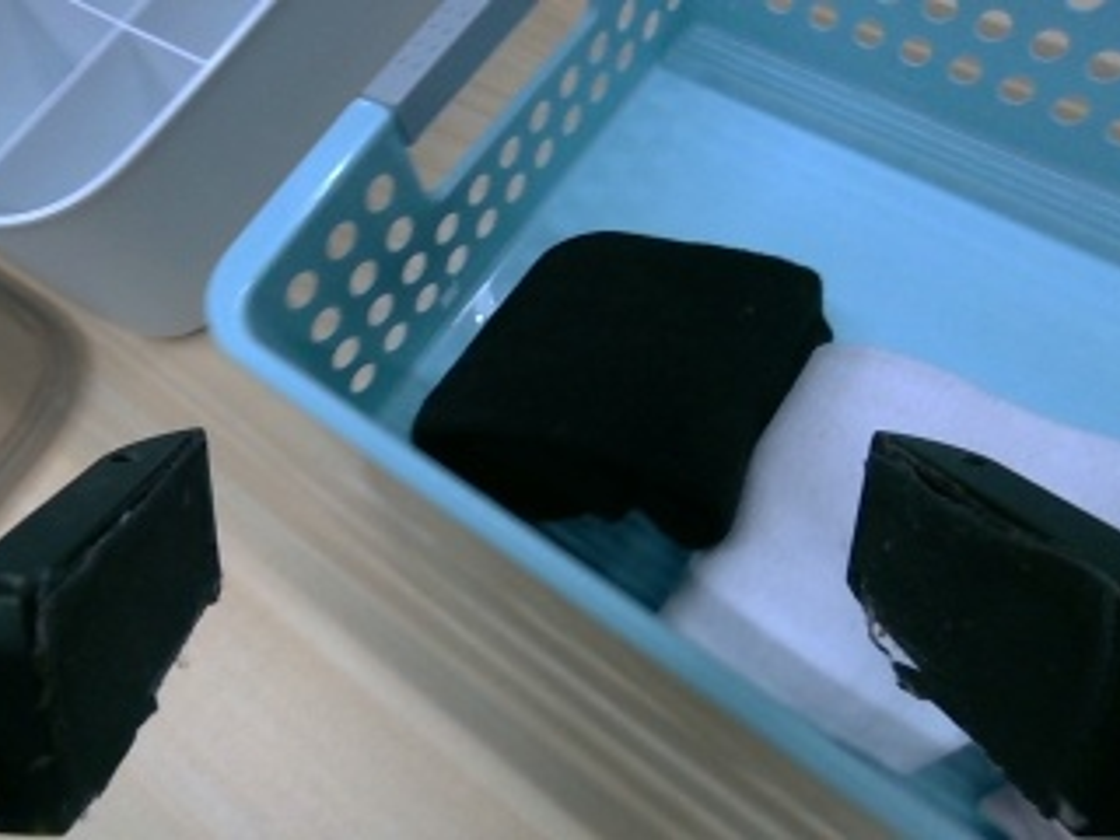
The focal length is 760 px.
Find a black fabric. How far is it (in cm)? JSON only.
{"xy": [600, 407], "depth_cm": 18.1}
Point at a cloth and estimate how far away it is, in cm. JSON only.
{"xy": [764, 607], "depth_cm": 16.3}
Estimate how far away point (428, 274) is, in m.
0.214
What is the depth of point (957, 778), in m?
0.164
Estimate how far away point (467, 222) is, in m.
0.217
